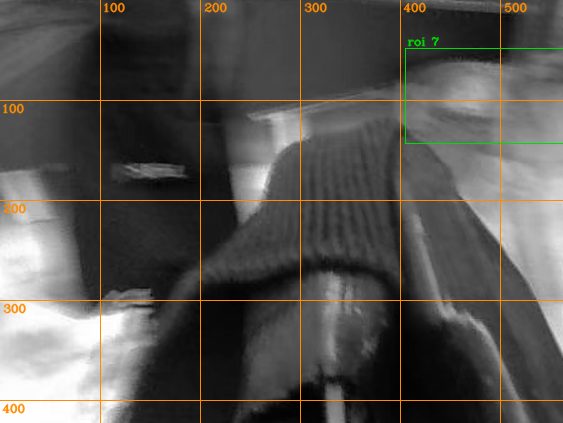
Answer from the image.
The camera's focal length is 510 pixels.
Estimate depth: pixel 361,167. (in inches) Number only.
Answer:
2.8
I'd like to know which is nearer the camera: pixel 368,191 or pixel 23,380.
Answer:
pixel 368,191
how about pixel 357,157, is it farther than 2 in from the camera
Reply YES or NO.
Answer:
YES
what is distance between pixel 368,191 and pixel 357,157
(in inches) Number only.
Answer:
0.3
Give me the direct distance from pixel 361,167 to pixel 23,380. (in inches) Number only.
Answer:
40.8
